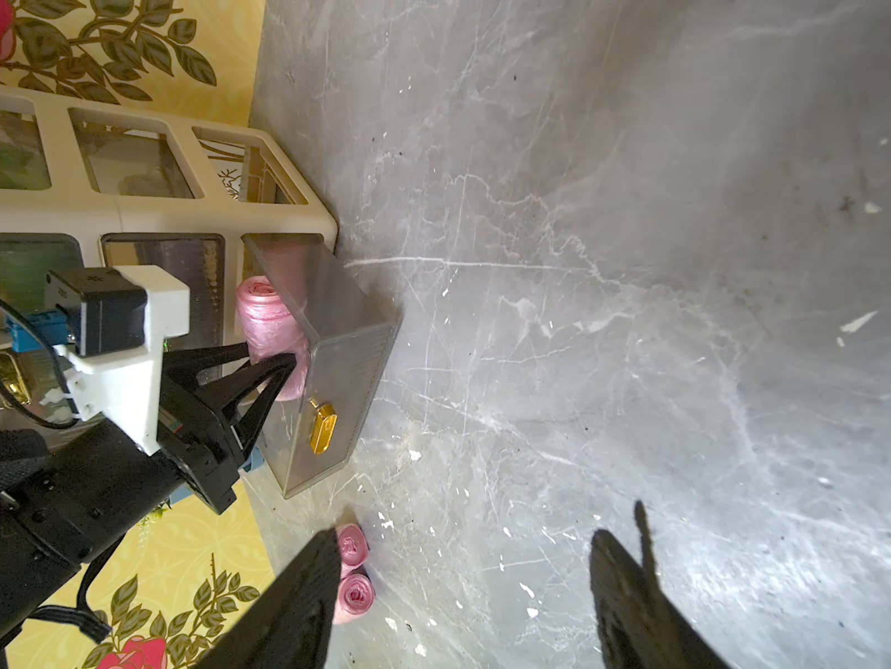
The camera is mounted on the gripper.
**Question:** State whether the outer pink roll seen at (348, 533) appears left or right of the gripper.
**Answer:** Left

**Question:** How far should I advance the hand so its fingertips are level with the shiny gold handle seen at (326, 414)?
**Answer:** Approximately 16.4cm

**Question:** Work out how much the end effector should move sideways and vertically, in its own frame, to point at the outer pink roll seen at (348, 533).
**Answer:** Left by 11.1cm, down by 25.8cm

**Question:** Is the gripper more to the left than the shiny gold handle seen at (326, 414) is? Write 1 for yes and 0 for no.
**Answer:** 0

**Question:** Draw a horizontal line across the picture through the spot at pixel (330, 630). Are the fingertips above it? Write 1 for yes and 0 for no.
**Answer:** 1

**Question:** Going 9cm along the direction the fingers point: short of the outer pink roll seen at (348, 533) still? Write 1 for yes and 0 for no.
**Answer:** 1

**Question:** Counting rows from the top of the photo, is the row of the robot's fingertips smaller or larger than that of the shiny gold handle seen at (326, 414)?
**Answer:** Larger

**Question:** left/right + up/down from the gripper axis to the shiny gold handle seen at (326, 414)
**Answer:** Left by 9.7cm, down by 8.7cm

